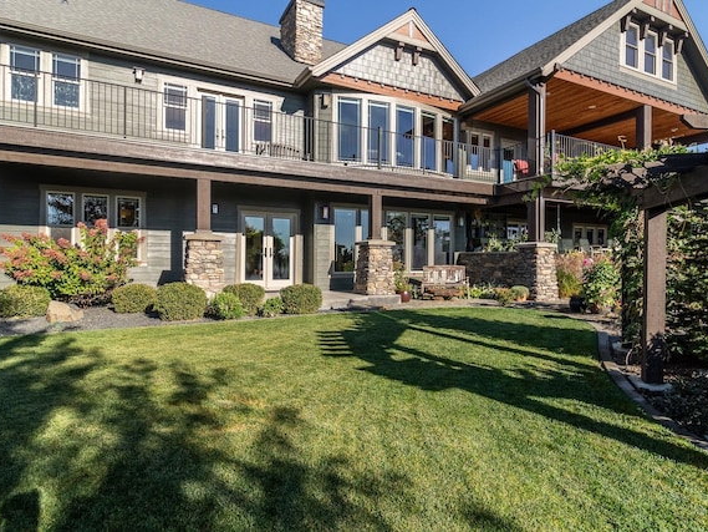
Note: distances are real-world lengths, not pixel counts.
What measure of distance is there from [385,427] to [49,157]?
9.22 m

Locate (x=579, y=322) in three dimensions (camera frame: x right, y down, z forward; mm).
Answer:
(4778, 1186, 8524)

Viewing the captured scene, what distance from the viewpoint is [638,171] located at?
12.6 ft

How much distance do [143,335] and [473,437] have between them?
5.78 m

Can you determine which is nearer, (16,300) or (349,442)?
(349,442)

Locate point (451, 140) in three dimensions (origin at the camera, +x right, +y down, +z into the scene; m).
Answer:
(3.60, -4.65, 15.00)

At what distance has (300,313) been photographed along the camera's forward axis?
30.8ft

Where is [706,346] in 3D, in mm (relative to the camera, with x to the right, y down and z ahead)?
(4247, 974, 4807)

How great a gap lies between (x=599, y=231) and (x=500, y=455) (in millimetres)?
19573

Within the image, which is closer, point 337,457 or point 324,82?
point 337,457

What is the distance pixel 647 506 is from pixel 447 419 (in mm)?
1482

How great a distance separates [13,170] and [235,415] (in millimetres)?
10746

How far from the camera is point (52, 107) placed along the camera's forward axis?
10462 millimetres

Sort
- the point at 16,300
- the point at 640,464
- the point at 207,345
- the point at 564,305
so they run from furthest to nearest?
1. the point at 564,305
2. the point at 16,300
3. the point at 207,345
4. the point at 640,464

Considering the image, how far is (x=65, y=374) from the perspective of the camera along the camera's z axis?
4.67 meters

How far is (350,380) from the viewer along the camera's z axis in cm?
454

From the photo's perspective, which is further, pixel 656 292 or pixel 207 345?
pixel 207 345

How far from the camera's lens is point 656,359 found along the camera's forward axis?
4371 mm

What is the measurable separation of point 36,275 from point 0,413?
6254 mm

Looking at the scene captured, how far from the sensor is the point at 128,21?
12.4 meters

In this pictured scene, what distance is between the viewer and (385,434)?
128 inches

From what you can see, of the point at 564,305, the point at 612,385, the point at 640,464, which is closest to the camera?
the point at 640,464

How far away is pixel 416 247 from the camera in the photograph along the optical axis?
1477 cm
